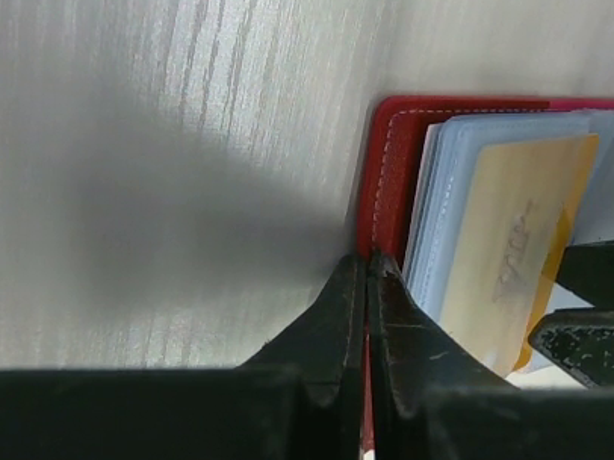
How far do you reckon the surface at 155,142 is from the surface at 179,167 in millimeters? Reply in plain English.
Just about 7 mm.
How far do you reckon the surface at 148,177 is from the surface at 277,300 in millimeters? Reply in plain English.
Just about 45 mm.
How far do you reckon the surface at 194,285 is from the surface at 61,438 in millimeters? Reply in plain English.
Just about 92 mm.
Which one is closer to the lens, the surface at 61,438 or the surface at 277,300, in this image? Reply in plain English.
Closer: the surface at 61,438
Assess if the surface at 179,167 is at a larger distance from the camera than the surface at 510,88. (yes/no)
No
Tell me the distance from the viewpoint to the surface at 155,142. Measure in millimeters. Reply in plain English.
About 107 mm.
